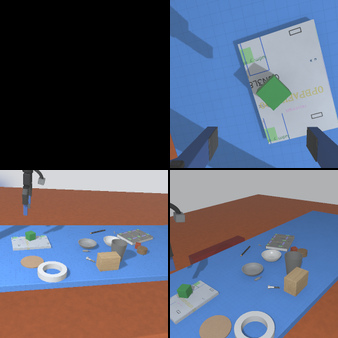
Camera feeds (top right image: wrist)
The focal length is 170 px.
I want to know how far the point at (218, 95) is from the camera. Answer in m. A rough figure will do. around 0.29 metres
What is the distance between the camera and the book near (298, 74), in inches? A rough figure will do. around 10 inches
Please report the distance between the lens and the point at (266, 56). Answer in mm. around 267 millimetres
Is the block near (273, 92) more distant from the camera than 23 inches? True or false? false
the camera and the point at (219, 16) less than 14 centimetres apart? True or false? false
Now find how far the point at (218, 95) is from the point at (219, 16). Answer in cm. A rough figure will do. around 13 centimetres
